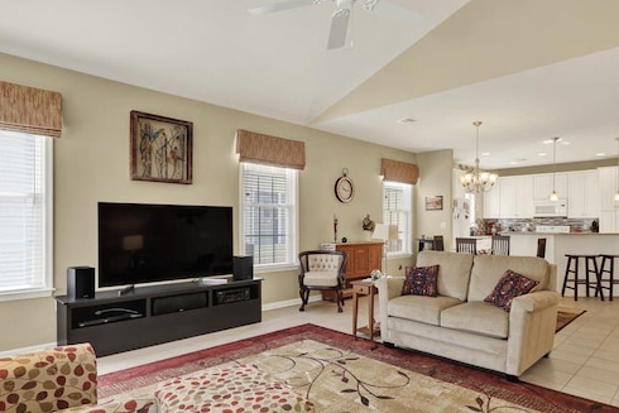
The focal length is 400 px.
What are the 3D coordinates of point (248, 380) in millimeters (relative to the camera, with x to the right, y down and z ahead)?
(-328, 951, 2193)

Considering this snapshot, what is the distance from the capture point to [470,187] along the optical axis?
6.86m

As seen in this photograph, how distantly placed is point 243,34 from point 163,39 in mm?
775

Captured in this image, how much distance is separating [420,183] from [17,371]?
7.69m

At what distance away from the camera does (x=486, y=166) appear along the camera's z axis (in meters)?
10.2

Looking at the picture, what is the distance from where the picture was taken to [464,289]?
398 cm

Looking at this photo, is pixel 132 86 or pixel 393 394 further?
pixel 132 86

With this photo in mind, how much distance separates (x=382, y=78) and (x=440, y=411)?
400 cm

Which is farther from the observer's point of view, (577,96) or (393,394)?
(577,96)

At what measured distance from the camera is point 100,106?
4549mm

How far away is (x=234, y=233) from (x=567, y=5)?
4.49 m

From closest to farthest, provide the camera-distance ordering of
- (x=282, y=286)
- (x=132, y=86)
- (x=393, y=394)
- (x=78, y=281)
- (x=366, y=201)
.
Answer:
(x=393, y=394)
(x=78, y=281)
(x=132, y=86)
(x=282, y=286)
(x=366, y=201)

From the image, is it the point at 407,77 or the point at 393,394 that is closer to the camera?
the point at 393,394

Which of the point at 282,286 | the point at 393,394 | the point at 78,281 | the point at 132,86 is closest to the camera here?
the point at 393,394

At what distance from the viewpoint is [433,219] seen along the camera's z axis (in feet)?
26.7

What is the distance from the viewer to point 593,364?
11.2ft

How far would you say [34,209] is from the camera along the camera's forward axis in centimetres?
419

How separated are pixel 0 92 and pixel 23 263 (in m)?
1.59

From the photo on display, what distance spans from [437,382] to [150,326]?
294cm

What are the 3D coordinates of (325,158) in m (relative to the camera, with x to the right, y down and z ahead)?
(0.28, -0.79, 6.76)

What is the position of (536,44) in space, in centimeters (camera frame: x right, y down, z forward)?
(218, -154, 377)

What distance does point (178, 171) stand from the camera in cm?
509

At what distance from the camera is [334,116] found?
6.00 m
